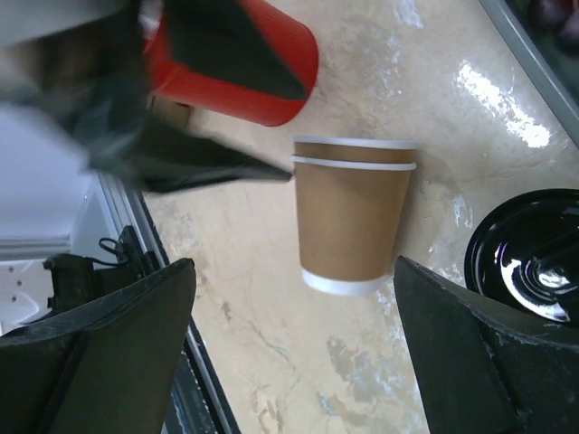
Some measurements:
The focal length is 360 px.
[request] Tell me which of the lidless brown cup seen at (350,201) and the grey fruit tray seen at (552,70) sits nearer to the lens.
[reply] the grey fruit tray
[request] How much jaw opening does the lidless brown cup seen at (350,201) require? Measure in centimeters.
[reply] about 6.9 centimeters
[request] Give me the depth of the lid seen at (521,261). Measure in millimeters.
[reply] about 202 millimeters
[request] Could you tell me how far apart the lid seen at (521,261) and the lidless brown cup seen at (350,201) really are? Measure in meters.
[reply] about 0.104 meters
